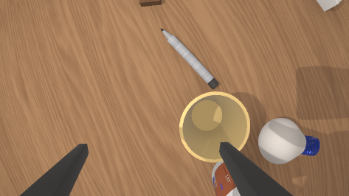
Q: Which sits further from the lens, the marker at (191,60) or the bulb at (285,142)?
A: marker
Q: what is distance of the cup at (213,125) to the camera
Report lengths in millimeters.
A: 261
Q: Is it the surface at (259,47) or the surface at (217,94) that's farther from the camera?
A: surface at (259,47)
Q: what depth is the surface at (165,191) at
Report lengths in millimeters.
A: 274
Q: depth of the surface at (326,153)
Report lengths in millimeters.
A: 256
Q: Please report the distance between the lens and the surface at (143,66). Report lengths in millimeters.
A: 266
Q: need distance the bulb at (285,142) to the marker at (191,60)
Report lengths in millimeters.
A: 149
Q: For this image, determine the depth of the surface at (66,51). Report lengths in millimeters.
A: 272
